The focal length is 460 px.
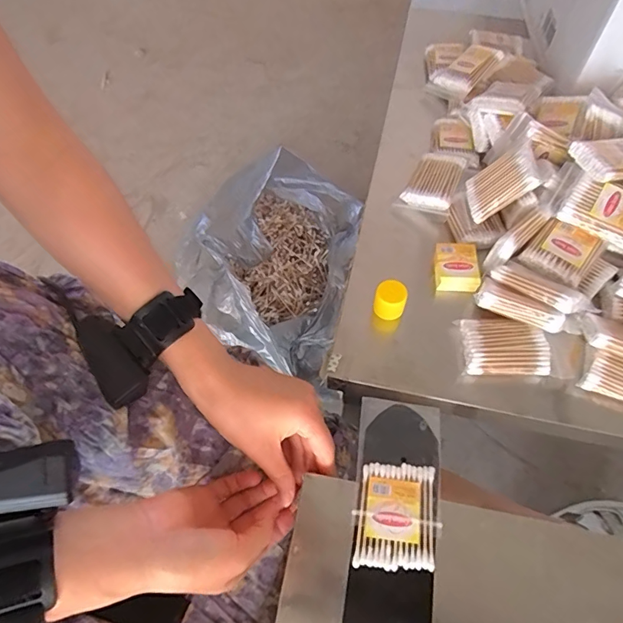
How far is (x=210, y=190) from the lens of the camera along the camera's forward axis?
1.183 meters

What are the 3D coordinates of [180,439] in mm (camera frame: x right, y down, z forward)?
(-108, 105, 375)

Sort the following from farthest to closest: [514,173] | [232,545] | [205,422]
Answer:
[514,173], [205,422], [232,545]

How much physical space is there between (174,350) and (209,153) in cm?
107.1

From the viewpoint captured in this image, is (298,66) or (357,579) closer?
(357,579)

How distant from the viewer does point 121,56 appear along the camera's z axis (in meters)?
1.572

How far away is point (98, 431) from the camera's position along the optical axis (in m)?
0.346

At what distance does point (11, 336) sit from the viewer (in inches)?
12.80

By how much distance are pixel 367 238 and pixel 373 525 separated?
28.8 centimetres

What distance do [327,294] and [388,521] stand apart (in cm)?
56.5

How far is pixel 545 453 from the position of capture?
0.839 m

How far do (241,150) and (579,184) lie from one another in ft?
3.319

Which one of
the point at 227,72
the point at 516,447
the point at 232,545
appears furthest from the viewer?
the point at 227,72

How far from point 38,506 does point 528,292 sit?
407mm

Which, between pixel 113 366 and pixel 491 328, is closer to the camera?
pixel 113 366

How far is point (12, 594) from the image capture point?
0.237m

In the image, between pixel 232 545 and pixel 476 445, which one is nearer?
pixel 232 545

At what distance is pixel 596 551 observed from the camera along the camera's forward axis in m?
0.334

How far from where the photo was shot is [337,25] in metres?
1.677

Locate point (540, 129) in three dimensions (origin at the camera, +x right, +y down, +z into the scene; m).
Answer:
(0.240, -0.191, 0.477)

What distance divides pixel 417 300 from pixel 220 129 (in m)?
1.097

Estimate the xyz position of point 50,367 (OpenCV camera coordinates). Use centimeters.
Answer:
(-19.7, 4.3, 34.4)

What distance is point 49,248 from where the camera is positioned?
13.68 inches
